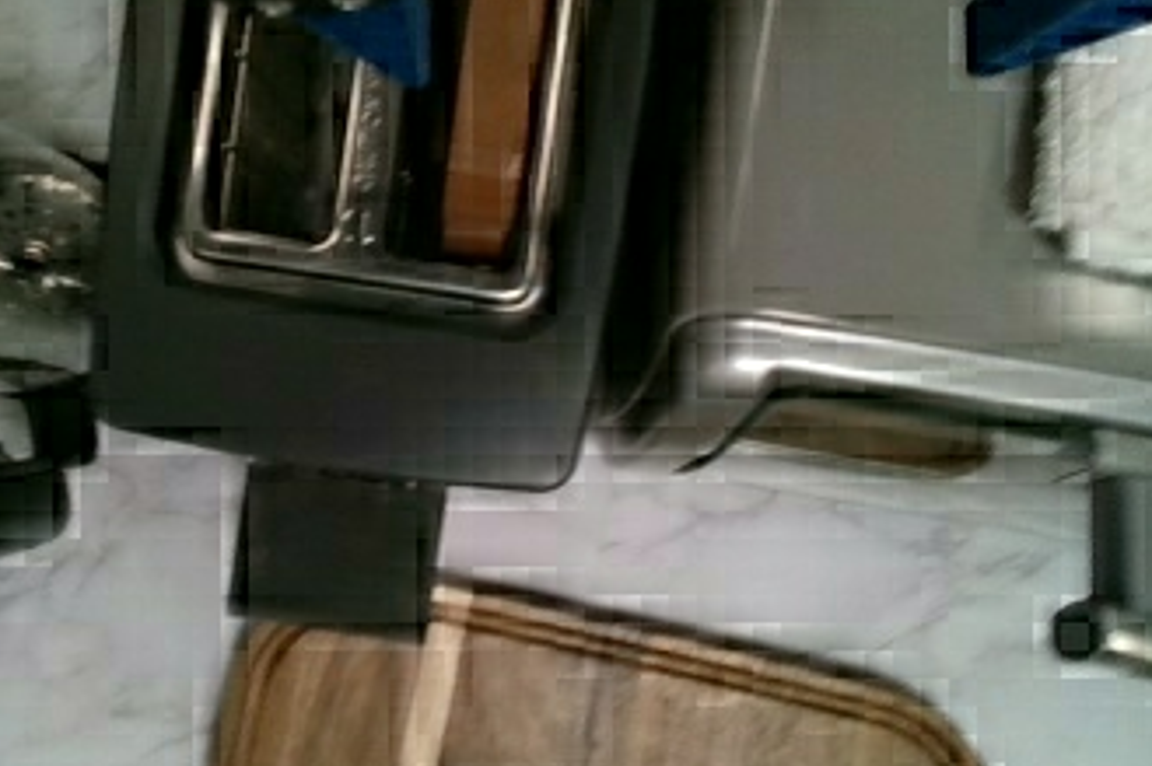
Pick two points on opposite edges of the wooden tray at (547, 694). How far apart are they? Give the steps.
Real span ≈ 26.6 cm
Edge pixels: (232, 687), (894, 687)
Apparent span = 894 - 232 = 662 px
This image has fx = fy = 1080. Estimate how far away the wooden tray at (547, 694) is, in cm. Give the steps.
Distance from the camera = focal length · real span / apparent span = 1080 · 26.6 / 662 = 43.4 cm
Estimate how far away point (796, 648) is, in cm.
44.8
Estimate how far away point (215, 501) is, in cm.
45.9
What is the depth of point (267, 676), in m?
0.442
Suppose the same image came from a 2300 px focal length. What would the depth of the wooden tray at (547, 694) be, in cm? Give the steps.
Distance from the camera = focal length · real span / apparent span = 2300 · 26.6 / 662 = 92.4 cm
